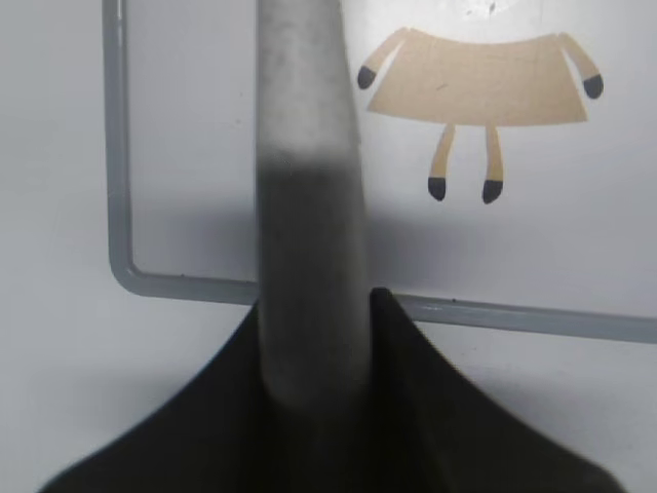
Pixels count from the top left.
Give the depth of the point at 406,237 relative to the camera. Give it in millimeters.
Approximately 155 mm.
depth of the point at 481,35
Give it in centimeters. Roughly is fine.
Approximately 14 cm.
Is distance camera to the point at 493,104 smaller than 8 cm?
No.
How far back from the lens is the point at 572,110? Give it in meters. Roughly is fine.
Approximately 0.14 m.
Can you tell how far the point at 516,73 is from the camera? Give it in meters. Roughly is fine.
Approximately 0.14 m.
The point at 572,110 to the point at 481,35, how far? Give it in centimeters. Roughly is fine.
Approximately 3 cm.
